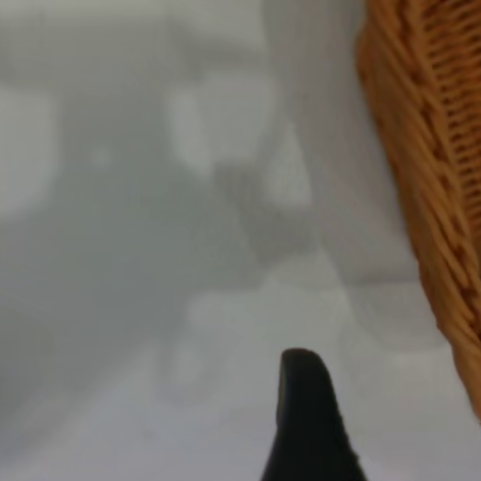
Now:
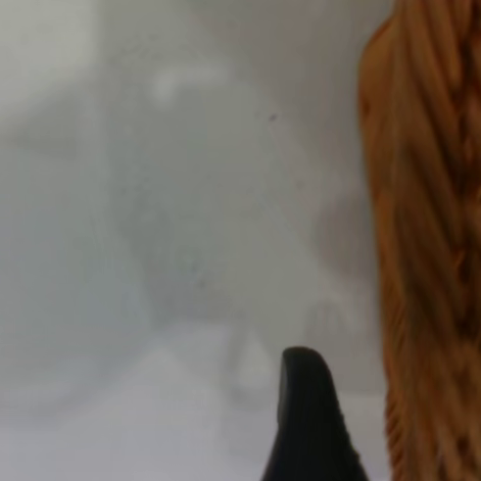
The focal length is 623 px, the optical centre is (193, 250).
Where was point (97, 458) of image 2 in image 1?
[210, 320]
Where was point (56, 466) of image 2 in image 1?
[187, 327]
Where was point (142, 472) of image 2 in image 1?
[239, 327]
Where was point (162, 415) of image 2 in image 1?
[245, 288]
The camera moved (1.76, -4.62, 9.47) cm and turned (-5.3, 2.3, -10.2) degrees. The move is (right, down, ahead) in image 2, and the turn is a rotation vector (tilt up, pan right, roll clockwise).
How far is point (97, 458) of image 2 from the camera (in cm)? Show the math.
Match in image 1: (210, 320)
Lens distortion: small
With the camera's turn undone = (210, 320) rotated by (5.3, -2.3, 10.2) degrees = (178, 262)
Shift in y = 262 - 458 = -196 px
Pixels from centre = 262 - 250 = 12 px
Depth = (focal length * move down - pixels from centre * move ahead) / shift = (623 * (-4.62) - 12 * 9.47) / (-196) = (-2878.26 - 113.64) / (-196) = -2991.9 / (-196) = 15.3 cm
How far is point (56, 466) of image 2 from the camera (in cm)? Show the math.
Match in image 1: (187, 327)
Lens distortion: small
With the camera's turn undone = (187, 327) rotated by (5.3, -2.3, 10.2) degrees = (154, 265)
Shift in y = 265 - 466 = -201 px
Pixels from centre = 265 - 250 = 15 px
Depth = (focal length * move down - pixels from centre * move ahead) / shift = (623 * (-4.62) - 15 * 9.47) / (-201) = (-2878.26 - 142.05) / (-201) = -3020.31 / (-201) = 15.0 cm
